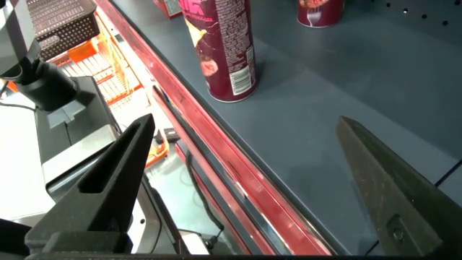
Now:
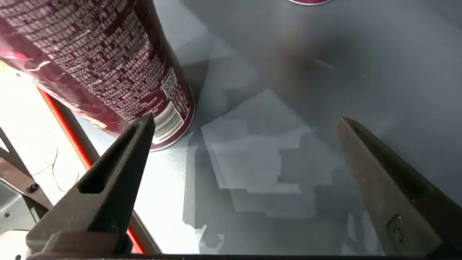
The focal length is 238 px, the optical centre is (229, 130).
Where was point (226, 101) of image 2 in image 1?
[274, 79]
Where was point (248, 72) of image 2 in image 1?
[287, 66]
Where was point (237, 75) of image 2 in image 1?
[280, 68]
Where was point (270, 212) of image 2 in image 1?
[302, 126]
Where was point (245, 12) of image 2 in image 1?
[284, 40]
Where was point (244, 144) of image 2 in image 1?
[285, 97]
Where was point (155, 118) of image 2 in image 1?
[240, 72]
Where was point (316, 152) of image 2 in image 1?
[329, 99]
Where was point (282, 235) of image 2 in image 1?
[309, 136]
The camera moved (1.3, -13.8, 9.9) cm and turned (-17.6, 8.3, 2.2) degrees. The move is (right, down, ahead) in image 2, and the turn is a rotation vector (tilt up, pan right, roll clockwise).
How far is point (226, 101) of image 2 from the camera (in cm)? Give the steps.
In image 1: (274, 79)
Lens distortion: small
Without the rotation = (274, 79) rotated by (17.6, -8.3, -2.2) degrees = (238, -5)
Disparity in y = -5 - 101 = -106 px
Pixels from centre = -5 - 130 = -135 px
Depth = (focal length × move down - pixels from centre × move ahead) / disparity = (238 × (-13.8) - (-135) × 9.9) / (-106) = (-3284.4 - (-1336.5)) / (-106) = -1947.9 / (-106) = 18.4 cm
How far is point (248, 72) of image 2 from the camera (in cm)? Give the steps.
In image 1: (287, 66)
Lens distortion: small
Without the rotation = (287, 66) rotated by (17.6, -8.3, -2.2) degrees = (253, -21)
Disparity in y = -21 - 72 = -93 px
Pixels from centre = -21 - 130 = -151 px
Depth = (focal length × move down - pixels from centre × move ahead) / disparity = (238 × (-13.8) - (-151) × 9.9) / (-93) = (-3284.4 - (-1494.9)) / (-93) = -1789.5 / (-93) = 19.2 cm
